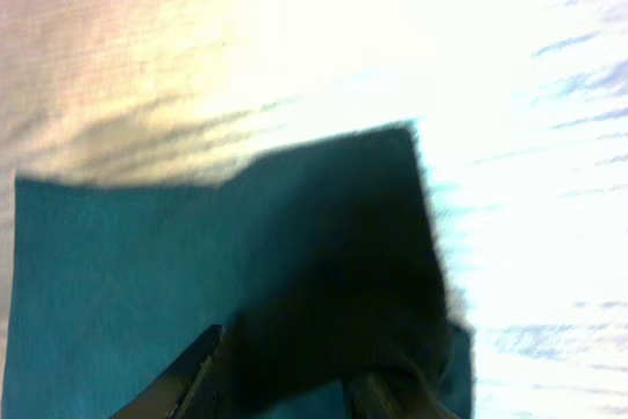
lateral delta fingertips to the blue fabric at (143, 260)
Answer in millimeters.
Left 67 mm
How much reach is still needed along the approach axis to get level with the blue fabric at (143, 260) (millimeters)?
79 mm
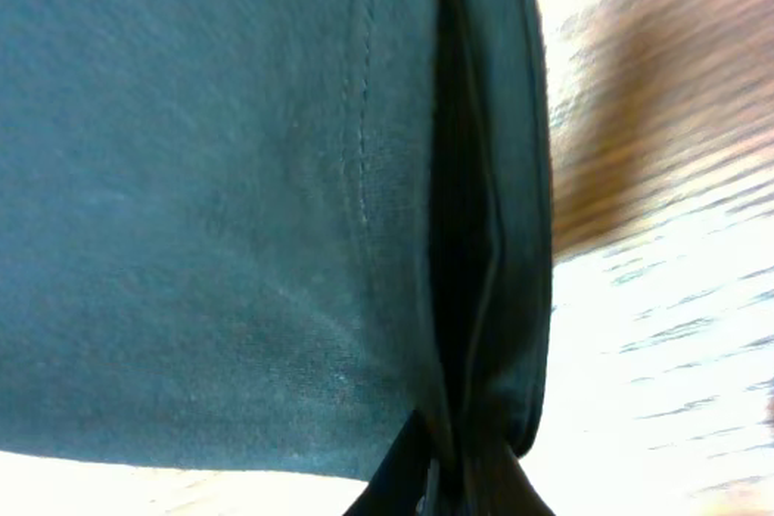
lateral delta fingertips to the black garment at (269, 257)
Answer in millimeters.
Left 43 mm
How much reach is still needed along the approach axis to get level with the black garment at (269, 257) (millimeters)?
31 mm
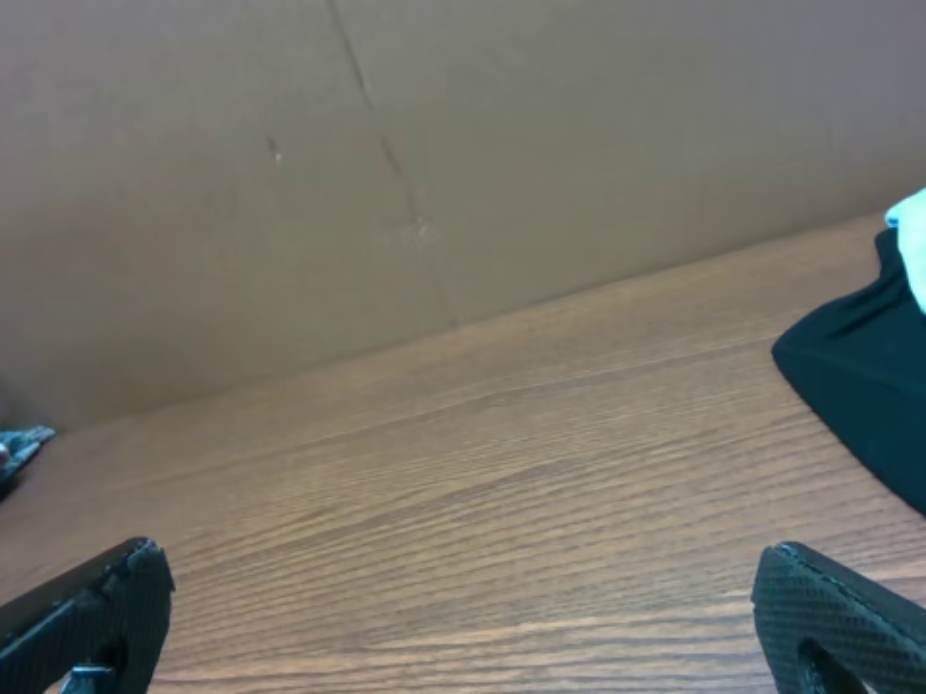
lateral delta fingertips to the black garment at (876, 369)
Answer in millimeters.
Right 240 mm
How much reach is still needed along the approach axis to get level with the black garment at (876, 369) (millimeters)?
252 mm
